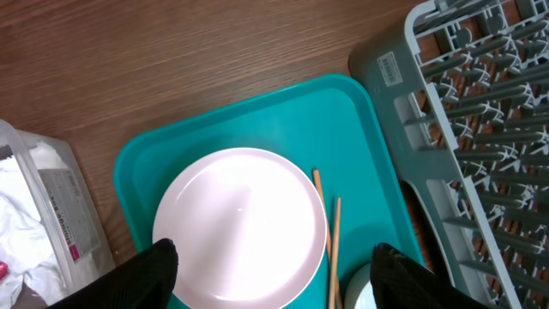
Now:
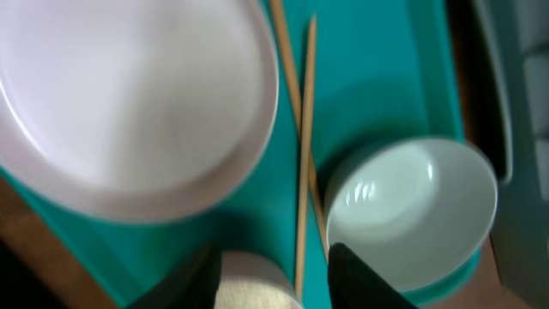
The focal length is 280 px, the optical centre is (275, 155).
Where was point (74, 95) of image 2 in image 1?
[202, 231]
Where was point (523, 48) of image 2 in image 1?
[440, 218]
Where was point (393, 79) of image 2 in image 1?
[379, 225]
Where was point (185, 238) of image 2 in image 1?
out of view
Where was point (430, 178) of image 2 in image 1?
hidden
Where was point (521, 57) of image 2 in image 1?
[441, 221]
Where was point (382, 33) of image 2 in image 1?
[372, 202]
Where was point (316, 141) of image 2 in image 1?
[338, 262]
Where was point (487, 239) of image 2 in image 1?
out of view
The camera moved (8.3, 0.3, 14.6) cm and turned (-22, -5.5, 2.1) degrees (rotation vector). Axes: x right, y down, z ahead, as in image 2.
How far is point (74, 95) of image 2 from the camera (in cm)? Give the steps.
In image 1: (202, 231)
Lens distortion: small
Corrected for the turn = (202, 231) rotated by (22, 5.5, -2.1) degrees = (233, 123)
Shift in x = 233 - 74 = 159 px
Pixels from centre = 233 - 275 = -42 px
Depth = (focal length × move right - pixels from centre × move ahead) / shift = (280 × 8.3 - (-42) × 14.6) / 159 = (2324 - (-613.2)) / 159 = 2937.2 / 159 = 18.5 cm
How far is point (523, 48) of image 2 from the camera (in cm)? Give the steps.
In image 1: (440, 218)
Lens distortion: small
Corrected for the turn = (440, 218) rotated by (22, 5.5, -2.1) degrees = (477, 103)
Shift in y = 103 - 48 = 55 px
Pixels from centre = 103 - 155 = -52 px
Depth = (focal length × move down - pixels from centre × move ahead) / shift = (280 × 0.3 - (-52) × 14.6) / 55 = (84 - (-759.2)) / 55 = 843.2 / 55 = 15.3 cm
